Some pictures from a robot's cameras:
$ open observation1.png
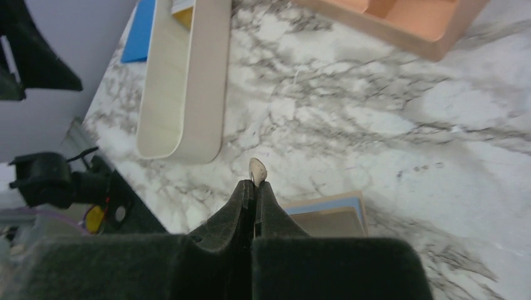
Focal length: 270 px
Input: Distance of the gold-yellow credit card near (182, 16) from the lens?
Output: approx. 453 mm
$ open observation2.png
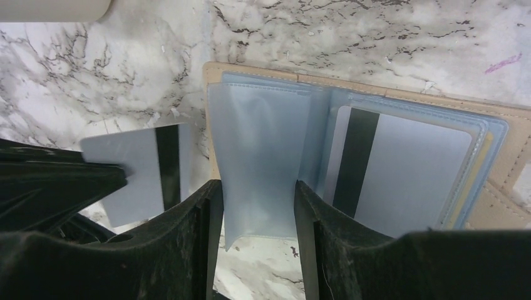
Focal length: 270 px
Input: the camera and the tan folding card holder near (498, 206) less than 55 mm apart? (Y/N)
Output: N
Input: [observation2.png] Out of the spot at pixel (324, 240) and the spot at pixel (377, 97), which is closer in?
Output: the spot at pixel (324, 240)
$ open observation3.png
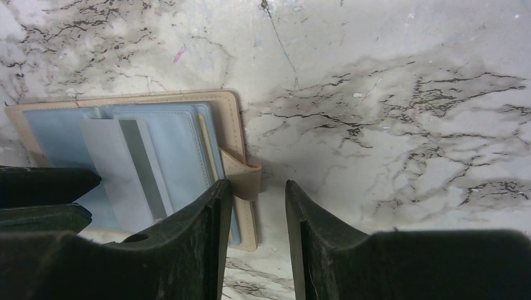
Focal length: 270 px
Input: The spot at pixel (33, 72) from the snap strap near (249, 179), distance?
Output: approx. 151 mm
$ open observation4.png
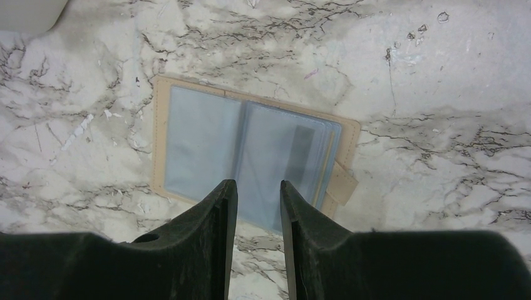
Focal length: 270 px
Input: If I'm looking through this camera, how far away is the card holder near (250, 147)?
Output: approx. 211 mm
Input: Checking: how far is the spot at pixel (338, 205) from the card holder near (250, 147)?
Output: approx. 81 mm
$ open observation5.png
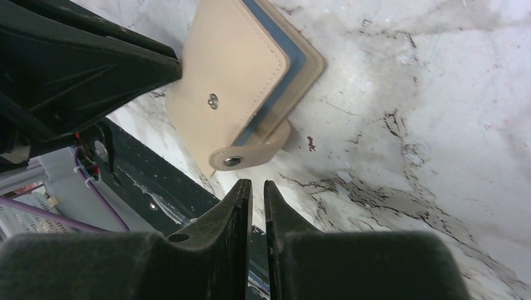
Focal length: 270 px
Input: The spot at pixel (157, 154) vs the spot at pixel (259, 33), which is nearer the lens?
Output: the spot at pixel (259, 33)
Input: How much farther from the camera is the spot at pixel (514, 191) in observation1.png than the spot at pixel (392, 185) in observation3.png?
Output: 84 mm
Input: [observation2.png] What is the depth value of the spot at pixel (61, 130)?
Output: approx. 290 mm
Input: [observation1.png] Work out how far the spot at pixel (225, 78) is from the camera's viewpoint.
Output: approx. 433 mm
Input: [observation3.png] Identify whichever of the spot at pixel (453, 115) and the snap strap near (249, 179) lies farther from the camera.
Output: the snap strap near (249, 179)
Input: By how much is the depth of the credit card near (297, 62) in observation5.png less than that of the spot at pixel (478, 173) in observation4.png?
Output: 49 mm
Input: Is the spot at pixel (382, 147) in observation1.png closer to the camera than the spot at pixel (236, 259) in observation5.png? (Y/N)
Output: N
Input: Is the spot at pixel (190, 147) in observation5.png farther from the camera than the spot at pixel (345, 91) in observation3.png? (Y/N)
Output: Y
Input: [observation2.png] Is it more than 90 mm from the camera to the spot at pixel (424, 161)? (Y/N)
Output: Y
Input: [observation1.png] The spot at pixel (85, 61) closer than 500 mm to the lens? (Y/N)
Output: N
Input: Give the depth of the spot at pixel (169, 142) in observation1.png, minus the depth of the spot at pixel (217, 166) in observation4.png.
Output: 213 mm
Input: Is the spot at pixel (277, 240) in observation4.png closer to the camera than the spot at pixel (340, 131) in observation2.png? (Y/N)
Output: N
